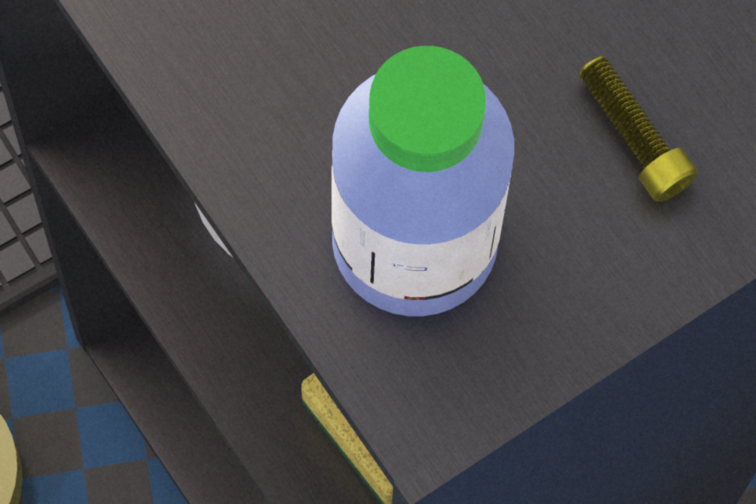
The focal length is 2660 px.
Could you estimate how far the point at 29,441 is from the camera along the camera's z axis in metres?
1.331

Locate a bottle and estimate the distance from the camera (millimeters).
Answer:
[420,183], 693 millimeters

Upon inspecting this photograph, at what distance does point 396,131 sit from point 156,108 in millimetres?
135

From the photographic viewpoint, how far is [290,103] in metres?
0.794

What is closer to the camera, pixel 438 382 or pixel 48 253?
pixel 438 382

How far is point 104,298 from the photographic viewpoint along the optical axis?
4.252 ft

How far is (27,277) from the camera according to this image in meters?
1.345

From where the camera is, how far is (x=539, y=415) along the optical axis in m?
0.762

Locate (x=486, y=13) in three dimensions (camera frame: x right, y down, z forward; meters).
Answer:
(0.033, -0.072, 0.805)

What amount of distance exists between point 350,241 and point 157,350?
2.005ft

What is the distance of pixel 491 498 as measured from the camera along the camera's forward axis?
81.9 centimetres

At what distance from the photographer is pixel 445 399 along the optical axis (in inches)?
30.08

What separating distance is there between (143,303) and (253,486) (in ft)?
0.906

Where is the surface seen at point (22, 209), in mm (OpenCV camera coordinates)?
(-181, -21, 1354)

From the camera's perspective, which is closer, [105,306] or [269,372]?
[269,372]

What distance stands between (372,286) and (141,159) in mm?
339

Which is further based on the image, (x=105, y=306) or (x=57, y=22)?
(x=105, y=306)

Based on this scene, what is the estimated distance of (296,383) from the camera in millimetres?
1050
